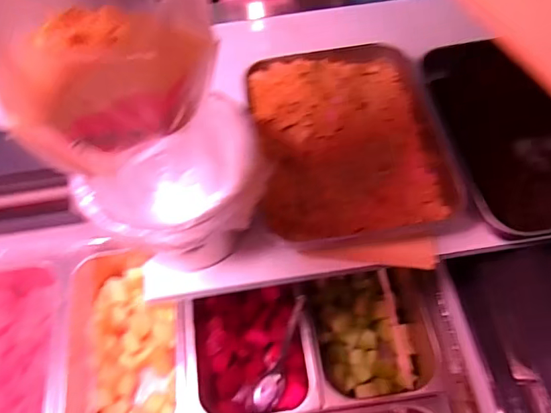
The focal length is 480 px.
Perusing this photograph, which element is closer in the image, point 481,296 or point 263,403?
point 481,296

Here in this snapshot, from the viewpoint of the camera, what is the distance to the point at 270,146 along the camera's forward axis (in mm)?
527

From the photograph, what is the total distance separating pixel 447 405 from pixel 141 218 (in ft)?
1.331

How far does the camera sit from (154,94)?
240mm

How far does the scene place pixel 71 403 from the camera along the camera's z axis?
1.924 ft

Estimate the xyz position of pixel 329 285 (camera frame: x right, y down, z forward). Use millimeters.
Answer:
(79, 117, 708)

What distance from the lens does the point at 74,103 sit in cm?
23.6

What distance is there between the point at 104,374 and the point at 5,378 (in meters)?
0.134

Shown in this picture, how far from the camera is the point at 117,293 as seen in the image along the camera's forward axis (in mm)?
709

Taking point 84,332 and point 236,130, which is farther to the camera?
point 84,332

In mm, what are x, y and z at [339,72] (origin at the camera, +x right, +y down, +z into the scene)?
(77, -160, 571)

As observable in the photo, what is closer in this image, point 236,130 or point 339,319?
point 236,130

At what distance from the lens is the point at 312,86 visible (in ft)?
1.775

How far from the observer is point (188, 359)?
59.9 cm

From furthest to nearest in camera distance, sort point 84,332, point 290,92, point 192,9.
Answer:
point 84,332 > point 290,92 > point 192,9

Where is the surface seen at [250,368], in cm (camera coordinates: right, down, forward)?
(-3.4, 22.5, 66.5)

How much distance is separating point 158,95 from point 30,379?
23.11 inches

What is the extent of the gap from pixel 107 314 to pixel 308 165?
38.8 cm

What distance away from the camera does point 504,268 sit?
51.1 centimetres

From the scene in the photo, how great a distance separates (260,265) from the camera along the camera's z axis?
49.6 centimetres

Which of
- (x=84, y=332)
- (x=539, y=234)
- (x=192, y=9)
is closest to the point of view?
(x=192, y=9)

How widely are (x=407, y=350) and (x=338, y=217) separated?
0.290 m

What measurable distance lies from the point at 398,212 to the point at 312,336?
0.709 ft
